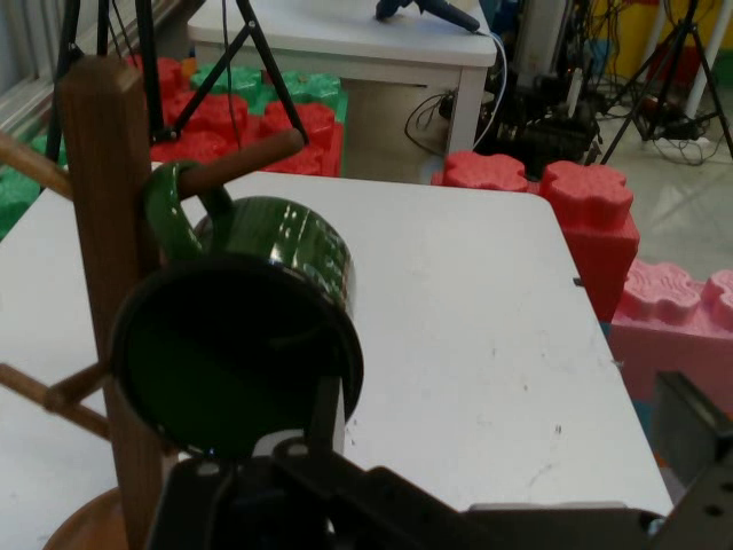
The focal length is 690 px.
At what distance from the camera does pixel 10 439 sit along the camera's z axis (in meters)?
0.506

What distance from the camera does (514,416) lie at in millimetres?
558

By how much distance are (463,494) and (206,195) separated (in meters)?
0.316

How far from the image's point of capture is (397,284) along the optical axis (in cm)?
69.7

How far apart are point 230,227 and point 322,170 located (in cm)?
86.2

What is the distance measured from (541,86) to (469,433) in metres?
1.886

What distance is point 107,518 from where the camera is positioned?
43.6cm

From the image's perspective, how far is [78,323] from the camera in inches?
24.31

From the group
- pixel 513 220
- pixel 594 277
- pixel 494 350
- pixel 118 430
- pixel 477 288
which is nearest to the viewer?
pixel 118 430

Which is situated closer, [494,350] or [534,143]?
[494,350]

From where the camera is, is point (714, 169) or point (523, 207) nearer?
point (523, 207)

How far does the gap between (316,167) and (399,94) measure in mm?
1845

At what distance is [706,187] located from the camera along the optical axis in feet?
7.492

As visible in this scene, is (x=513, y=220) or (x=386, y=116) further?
(x=386, y=116)

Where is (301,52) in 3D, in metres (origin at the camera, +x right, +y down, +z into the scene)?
(-0.127, -0.434, 1.357)

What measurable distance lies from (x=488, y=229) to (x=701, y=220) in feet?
5.164

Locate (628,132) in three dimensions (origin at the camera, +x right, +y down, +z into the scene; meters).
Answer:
(0.981, -0.535, 2.624)

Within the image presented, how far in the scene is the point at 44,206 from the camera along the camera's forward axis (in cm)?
77.3

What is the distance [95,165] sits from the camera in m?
0.236

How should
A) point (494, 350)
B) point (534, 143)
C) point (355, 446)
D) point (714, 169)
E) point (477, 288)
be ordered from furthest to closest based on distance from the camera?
point (714, 169), point (534, 143), point (477, 288), point (494, 350), point (355, 446)

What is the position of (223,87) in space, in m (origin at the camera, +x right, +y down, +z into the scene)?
(-0.251, -0.329, 1.221)

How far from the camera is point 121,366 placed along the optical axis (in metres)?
0.250

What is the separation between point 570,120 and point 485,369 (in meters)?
1.764
